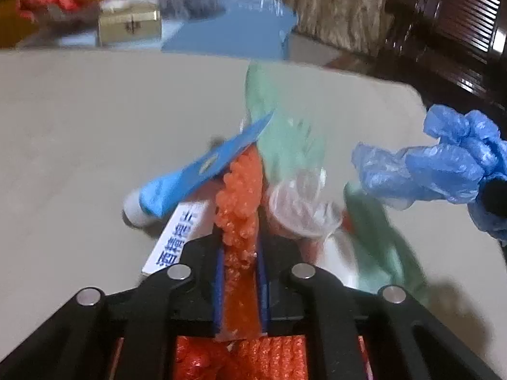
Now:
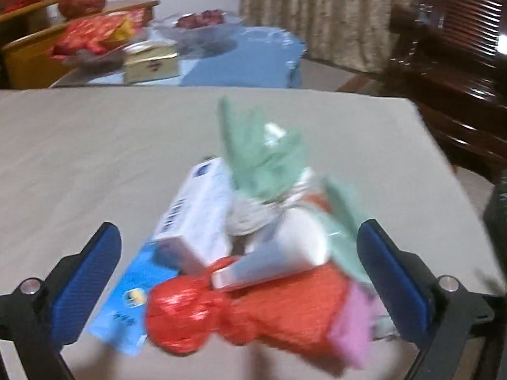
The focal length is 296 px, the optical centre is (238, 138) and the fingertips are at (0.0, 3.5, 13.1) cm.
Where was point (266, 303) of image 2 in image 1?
[271, 356]
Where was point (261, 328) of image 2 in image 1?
out of view
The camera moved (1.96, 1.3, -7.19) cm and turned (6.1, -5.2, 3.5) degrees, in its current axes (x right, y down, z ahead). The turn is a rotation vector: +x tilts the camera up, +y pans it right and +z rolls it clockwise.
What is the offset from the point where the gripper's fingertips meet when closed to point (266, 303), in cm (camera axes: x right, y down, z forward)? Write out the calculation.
In image 1: (271, 356)
Lens distortion: too large to triangulate
Depth by eye ~ 19.5 cm
Right of the camera ~ 2.1 cm
Down from the camera ~ 12.3 cm
From the fingertips = (right, down, depth) - fingertips = (2.1, 12.3, 19.5) - (0.0, 3.5, 13.1) = (2.1, 8.8, 6.4) cm
Between the fingers? no
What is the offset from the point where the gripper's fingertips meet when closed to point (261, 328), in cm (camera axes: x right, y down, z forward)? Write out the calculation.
In image 1: out of view, so can't triangulate
Depth by eye ~ 18.1 cm
Right of the camera ~ 1.7 cm
Down from the camera ~ 13.7 cm
From the fingertips = (right, down, depth) - fingertips = (1.7, 13.7, 18.1) - (0.0, 3.5, 13.1) = (1.7, 10.2, 5.0) cm
Between the fingers? no
